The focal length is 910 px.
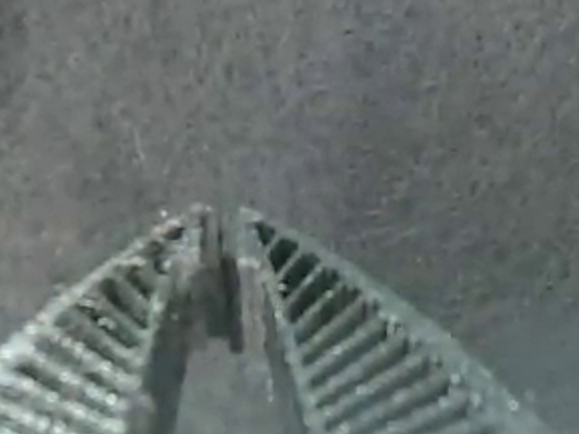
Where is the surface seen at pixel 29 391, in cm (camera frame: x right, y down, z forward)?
(-2.6, 1.7, 9.3)

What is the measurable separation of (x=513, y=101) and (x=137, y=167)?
6.2 cm

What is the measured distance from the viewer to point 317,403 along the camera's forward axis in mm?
94

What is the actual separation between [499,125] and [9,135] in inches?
3.12

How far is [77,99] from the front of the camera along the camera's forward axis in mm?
146

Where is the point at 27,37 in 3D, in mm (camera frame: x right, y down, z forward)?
(-42, -29, 145)

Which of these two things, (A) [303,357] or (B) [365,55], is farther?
(B) [365,55]

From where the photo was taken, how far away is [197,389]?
0.152 metres

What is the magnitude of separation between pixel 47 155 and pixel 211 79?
1.16 inches

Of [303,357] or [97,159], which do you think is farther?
[97,159]

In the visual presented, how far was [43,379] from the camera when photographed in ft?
0.315

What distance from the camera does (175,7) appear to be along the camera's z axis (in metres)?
0.144

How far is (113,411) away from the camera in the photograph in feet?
0.303

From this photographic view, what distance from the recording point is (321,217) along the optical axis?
14.8 centimetres

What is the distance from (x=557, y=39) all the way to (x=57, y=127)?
0.082m

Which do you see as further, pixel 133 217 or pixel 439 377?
pixel 133 217

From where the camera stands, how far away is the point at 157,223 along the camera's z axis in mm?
148

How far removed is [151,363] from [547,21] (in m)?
0.085

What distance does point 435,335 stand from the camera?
0.100m

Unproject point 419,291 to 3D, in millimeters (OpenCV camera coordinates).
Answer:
(21, 12, 150)
